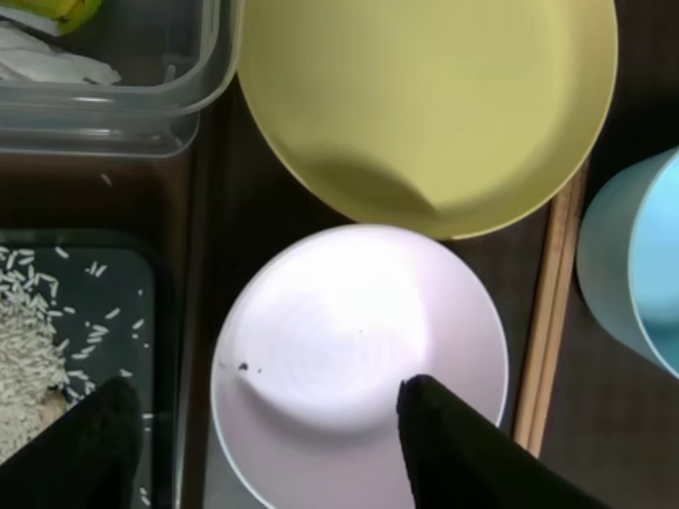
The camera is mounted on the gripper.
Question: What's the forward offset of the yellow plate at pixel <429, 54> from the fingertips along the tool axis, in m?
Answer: Estimated 0.192 m.

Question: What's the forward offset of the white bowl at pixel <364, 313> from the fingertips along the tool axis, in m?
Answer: Estimated 0.129 m.

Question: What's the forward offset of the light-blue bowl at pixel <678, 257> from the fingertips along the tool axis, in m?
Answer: Estimated 0.169 m.

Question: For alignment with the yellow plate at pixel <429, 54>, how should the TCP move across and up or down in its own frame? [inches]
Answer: Shift 3.1 in right and 1.2 in up.

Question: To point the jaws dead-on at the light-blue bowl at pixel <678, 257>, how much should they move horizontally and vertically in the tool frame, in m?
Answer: You'd move 0.219 m right and 0.069 m down.

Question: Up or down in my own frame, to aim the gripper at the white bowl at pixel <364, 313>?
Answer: Move down.

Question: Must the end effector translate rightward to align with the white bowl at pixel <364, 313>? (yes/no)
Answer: Yes.

